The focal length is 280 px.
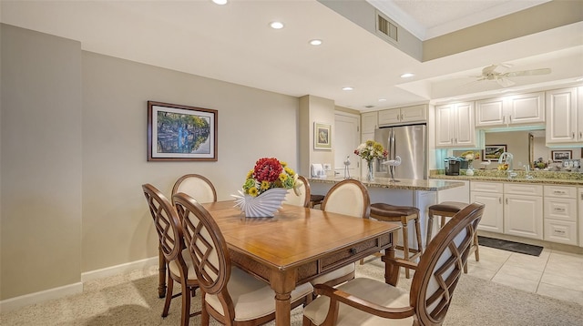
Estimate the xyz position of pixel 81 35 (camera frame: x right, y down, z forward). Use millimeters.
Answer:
(-1737, -1052, 2297)

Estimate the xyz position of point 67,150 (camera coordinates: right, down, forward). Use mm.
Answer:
(-1876, -103, 2328)

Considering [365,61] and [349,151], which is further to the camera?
[349,151]

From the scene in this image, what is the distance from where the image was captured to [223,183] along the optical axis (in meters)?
3.59

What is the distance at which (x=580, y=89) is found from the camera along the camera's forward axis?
11.6ft

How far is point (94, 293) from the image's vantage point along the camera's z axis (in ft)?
7.80

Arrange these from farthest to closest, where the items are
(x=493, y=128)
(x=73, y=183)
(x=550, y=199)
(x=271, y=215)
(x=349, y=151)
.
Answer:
1. (x=349, y=151)
2. (x=493, y=128)
3. (x=550, y=199)
4. (x=73, y=183)
5. (x=271, y=215)

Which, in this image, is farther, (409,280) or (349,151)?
(349,151)

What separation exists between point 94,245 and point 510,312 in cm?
358

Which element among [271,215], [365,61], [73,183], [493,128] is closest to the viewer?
[271,215]

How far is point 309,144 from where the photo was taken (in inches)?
172

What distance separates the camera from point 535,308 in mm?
2131

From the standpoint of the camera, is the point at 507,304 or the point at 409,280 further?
the point at 409,280

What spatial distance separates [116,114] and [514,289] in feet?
13.3

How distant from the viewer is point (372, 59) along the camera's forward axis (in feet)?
9.22

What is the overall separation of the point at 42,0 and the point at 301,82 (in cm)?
254

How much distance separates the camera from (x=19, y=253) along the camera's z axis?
84.7 inches

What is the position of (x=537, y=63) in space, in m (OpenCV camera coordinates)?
(3.29, -1.33, 3.71)

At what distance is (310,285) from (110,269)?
7.39ft

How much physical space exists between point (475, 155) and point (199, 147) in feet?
14.8

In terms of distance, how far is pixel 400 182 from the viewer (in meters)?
3.05

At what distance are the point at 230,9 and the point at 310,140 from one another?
2692mm

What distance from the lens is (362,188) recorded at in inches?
83.0
